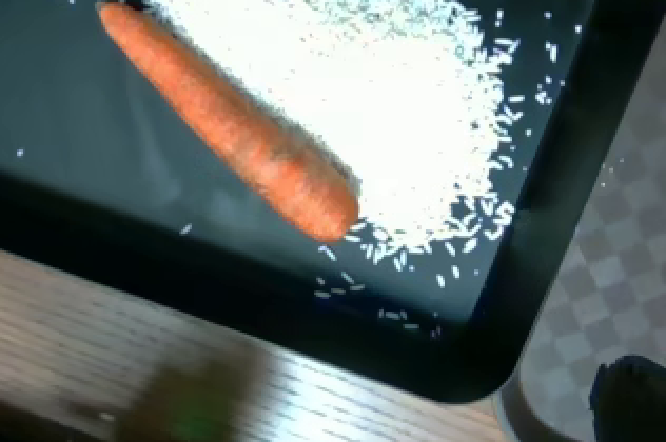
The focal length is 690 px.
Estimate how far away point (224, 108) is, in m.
0.269
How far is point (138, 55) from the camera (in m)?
0.274
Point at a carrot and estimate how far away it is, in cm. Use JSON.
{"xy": [277, 163], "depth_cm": 26.4}
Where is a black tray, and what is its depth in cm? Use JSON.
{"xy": [43, 203], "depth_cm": 30.3}
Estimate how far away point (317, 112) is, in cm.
28.2
